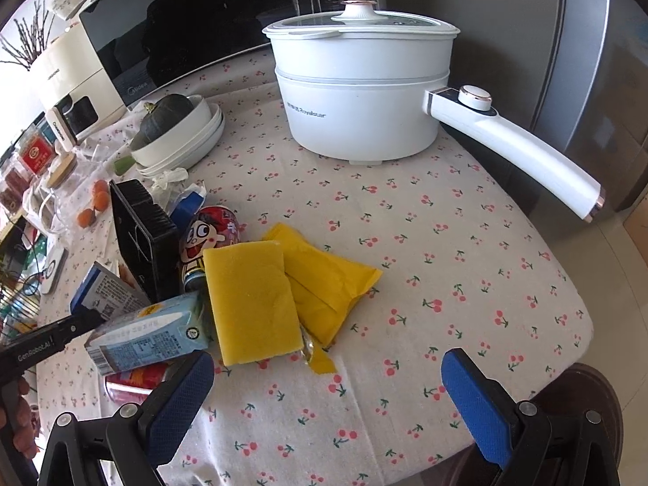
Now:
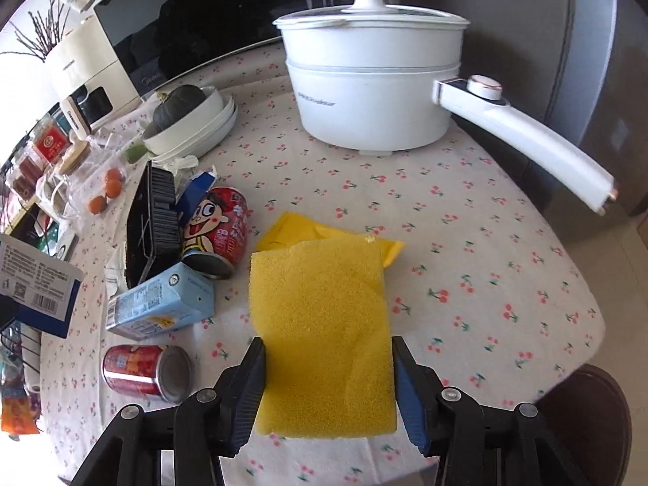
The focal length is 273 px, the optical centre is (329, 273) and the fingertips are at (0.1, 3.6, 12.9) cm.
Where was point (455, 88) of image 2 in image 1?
[445, 98]
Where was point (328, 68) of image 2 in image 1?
[318, 80]
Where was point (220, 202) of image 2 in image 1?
[212, 221]
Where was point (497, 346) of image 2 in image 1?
[490, 351]
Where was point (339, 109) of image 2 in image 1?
[330, 120]
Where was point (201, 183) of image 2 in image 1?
[191, 201]
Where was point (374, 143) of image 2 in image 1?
[364, 153]
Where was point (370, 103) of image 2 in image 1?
[360, 114]
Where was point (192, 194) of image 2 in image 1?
[184, 213]
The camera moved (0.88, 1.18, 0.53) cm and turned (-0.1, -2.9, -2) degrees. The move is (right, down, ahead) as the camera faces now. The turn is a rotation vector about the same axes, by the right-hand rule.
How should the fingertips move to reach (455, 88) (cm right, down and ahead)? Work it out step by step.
In image 1: (445, 98)
Lens distortion: too large to triangulate
Depth by eye ≈ 20.5 cm
Right of the camera ≈ 12.6 cm
Down from the camera ≈ -18.5 cm
Offset = (right, down, depth) - fingertips = (12.6, -18.5, 20.5) - (0.1, 3.6, 12.9) = (12.5, -22.1, 7.6) cm
If I closed now, would that point be between the fingertips? no
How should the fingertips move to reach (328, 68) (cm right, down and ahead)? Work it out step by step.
In image 1: (318, 80)
Lens distortion: too large to triangulate
Depth by eye ≈ 22.0 cm
Right of the camera ≈ -0.1 cm
Down from the camera ≈ -20.8 cm
Offset = (right, down, depth) - fingertips = (-0.1, -20.8, 22.0) - (0.1, 3.6, 12.9) = (-0.2, -24.4, 9.1) cm
If I closed now, would that point be between the fingertips? no
